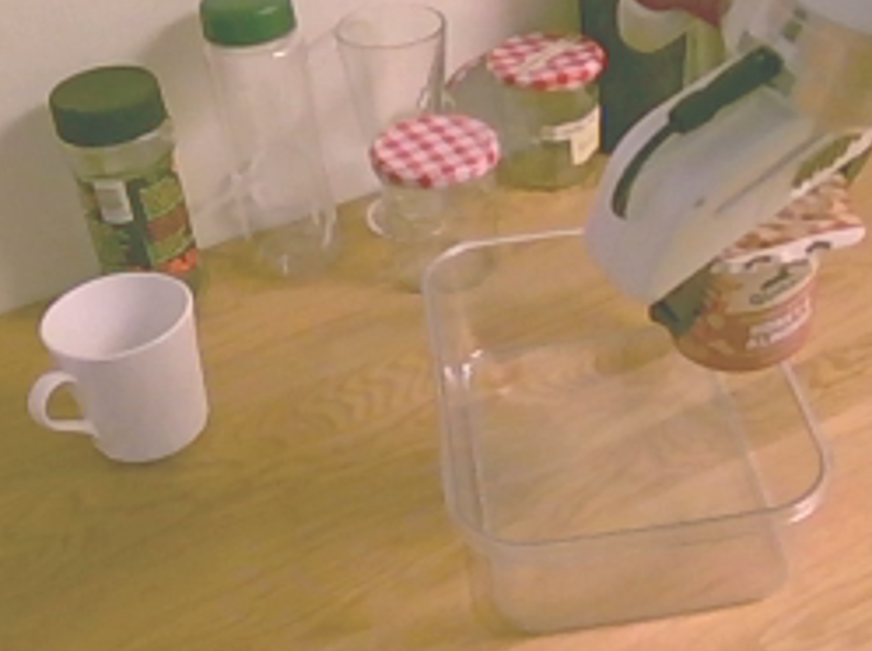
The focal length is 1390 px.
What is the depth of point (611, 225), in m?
0.494
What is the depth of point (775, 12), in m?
0.445
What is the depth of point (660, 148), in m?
0.455
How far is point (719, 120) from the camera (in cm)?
46.8
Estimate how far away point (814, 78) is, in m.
0.454
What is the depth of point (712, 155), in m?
0.464
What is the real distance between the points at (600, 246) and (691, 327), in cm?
12.2
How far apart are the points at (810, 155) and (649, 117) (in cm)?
8.1
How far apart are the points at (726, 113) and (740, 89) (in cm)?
1.2
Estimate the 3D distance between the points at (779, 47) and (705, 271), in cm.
13.1
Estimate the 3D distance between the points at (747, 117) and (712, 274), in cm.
11.4
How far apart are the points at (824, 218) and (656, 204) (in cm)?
18.4
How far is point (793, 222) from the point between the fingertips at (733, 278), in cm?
3.9
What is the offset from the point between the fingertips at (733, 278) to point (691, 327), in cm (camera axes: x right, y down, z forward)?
-2.3, 2.3, -3.0
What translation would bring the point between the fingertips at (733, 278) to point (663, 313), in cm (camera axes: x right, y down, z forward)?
-3.4, 1.7, -2.2
